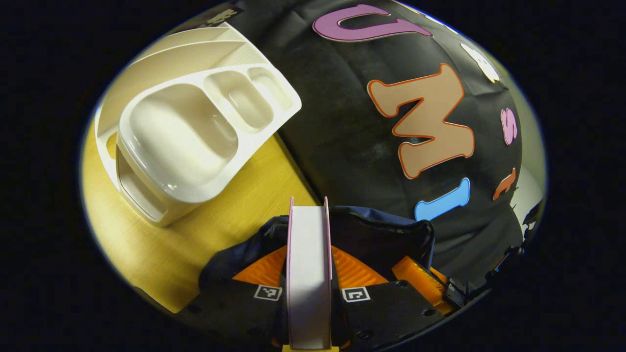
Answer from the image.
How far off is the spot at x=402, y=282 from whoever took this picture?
About 2.4 inches.
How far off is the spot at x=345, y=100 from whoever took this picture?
About 14.0 inches.
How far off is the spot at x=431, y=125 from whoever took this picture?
About 12.5 inches.
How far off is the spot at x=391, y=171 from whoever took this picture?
About 17.4 inches.
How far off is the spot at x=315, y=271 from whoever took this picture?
About 3.7 inches.
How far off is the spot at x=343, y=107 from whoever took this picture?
About 14.6 inches.
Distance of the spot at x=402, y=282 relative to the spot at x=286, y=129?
About 19.4 inches.
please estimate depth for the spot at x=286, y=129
About 18.3 inches.
